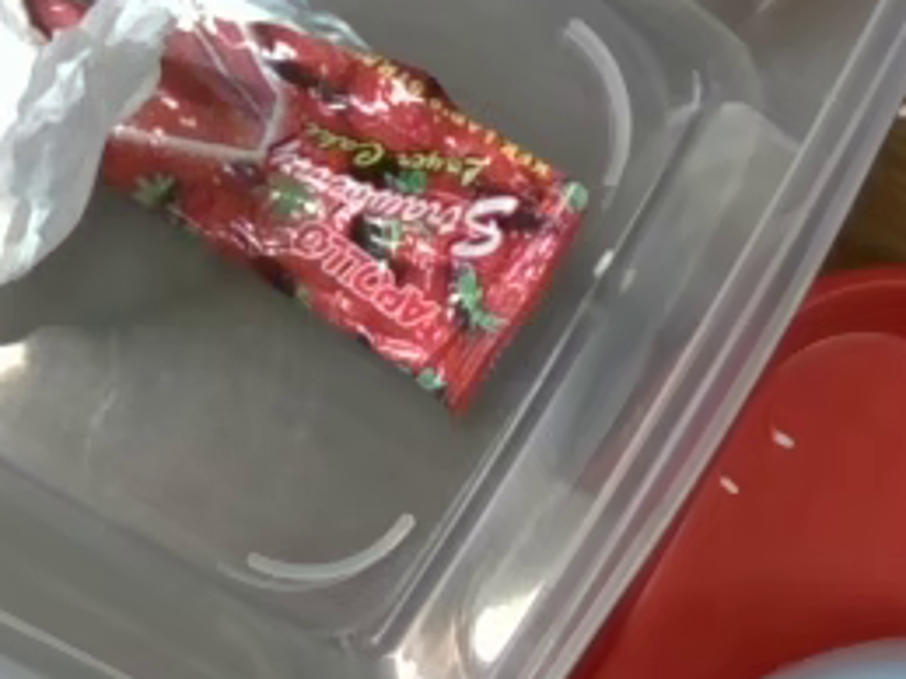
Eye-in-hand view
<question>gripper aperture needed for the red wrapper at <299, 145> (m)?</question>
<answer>It measures about 0.052 m.</answer>
